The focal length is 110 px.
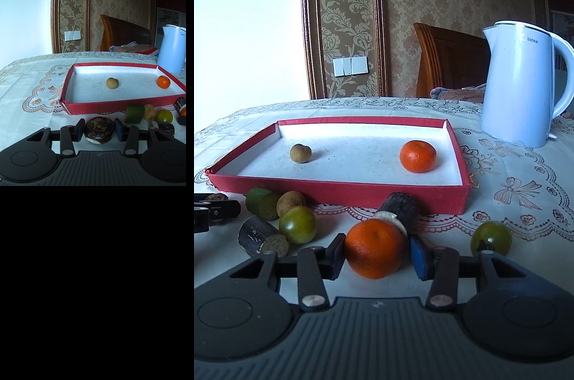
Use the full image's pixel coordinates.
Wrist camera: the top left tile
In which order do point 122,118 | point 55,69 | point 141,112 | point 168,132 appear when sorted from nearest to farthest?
point 168,132 < point 141,112 < point 122,118 < point 55,69

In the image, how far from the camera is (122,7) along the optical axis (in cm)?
120.6

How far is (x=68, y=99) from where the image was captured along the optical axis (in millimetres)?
207

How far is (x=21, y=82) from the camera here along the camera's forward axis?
30.5 cm

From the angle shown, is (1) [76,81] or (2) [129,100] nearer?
(2) [129,100]

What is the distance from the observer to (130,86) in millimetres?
274

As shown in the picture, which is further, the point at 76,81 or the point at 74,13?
the point at 74,13

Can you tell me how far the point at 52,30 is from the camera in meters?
0.716

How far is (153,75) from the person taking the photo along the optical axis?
1.107 ft

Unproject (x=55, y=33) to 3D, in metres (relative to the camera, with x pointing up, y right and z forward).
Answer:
(0.487, -0.315, 0.745)

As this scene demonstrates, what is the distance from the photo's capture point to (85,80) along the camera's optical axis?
0.985 ft

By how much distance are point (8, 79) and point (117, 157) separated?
0.463 meters

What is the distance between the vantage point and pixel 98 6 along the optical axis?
0.944 metres

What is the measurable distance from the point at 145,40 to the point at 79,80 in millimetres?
2332

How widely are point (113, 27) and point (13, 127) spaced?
136.0 cm

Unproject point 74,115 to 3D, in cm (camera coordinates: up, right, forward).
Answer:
(-4.1, -3.4, 18.9)

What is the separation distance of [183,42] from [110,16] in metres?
1.153
